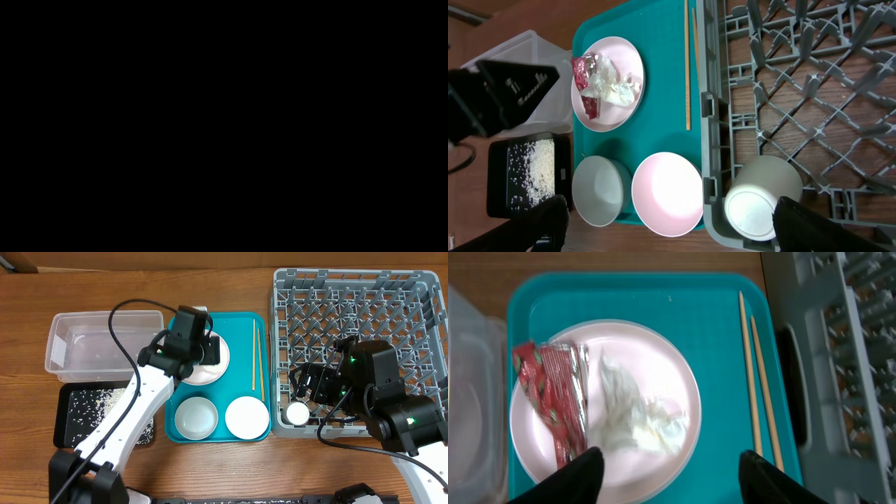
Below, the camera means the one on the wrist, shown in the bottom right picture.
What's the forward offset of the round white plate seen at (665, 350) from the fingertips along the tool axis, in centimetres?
16.8 centimetres
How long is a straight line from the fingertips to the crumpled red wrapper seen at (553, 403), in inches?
6.0 inches
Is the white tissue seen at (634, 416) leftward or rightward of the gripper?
left
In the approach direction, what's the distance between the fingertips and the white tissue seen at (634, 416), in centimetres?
13.4 centimetres
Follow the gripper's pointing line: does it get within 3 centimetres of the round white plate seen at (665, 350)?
yes
